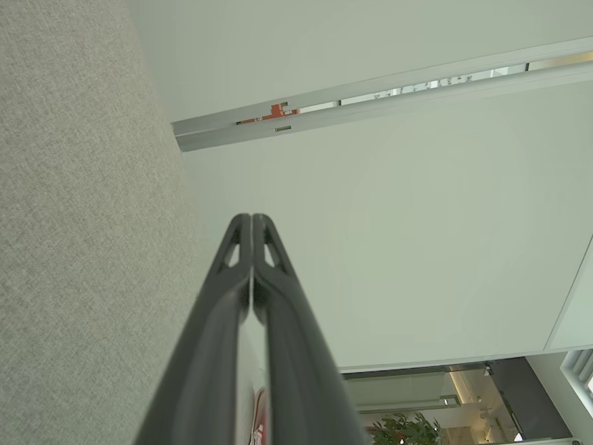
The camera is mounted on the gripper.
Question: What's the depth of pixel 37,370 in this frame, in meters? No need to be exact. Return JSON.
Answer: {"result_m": 0.16}

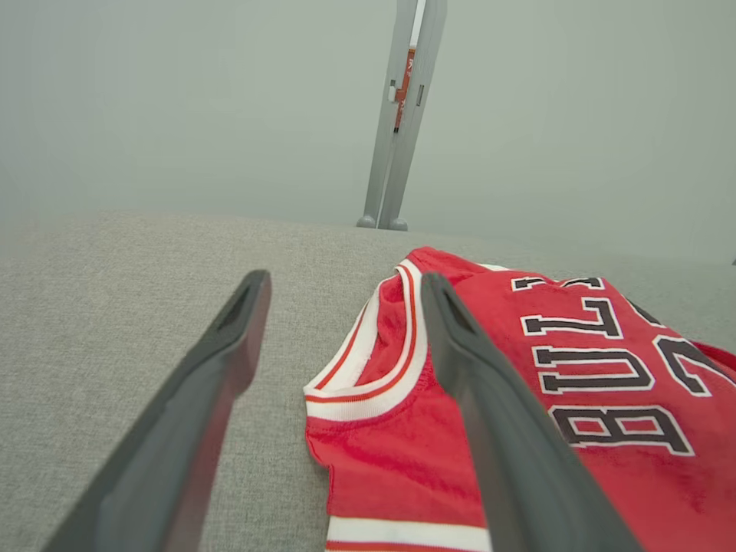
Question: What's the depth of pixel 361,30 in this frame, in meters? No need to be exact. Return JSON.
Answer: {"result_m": 0.60}

